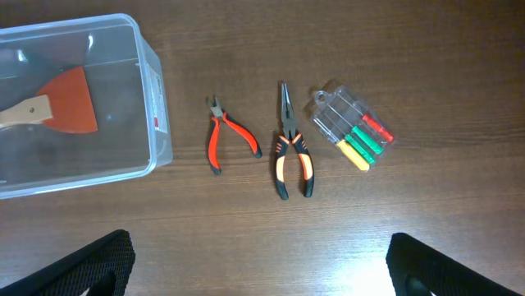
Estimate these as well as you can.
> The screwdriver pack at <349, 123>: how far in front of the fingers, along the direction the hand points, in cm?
Around 30.1cm
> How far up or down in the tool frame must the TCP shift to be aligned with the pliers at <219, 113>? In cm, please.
4.6cm down
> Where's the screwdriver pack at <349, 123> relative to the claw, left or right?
Right
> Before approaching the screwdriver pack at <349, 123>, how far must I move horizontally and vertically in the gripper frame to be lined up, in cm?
12.9cm right and 6.1cm down
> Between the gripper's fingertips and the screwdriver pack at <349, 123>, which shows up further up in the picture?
The screwdriver pack at <349, 123>
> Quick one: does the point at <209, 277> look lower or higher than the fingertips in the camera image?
Lower
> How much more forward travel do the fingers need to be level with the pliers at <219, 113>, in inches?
Around 11.9in
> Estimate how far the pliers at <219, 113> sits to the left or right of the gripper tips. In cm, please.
6.2cm left
